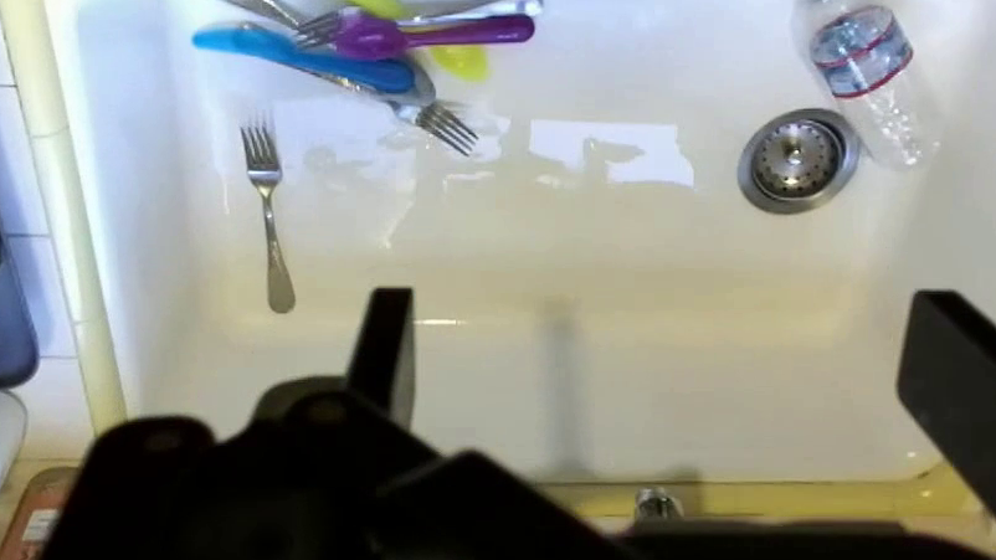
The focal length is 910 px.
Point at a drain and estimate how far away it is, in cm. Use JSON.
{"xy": [799, 158], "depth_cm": 82.3}
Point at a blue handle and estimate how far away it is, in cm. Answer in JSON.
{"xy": [246, 40], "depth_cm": 70.9}
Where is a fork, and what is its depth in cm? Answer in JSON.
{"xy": [262, 160], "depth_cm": 77.1}
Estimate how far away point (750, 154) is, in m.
0.817
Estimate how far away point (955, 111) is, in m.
0.777
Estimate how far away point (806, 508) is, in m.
0.802
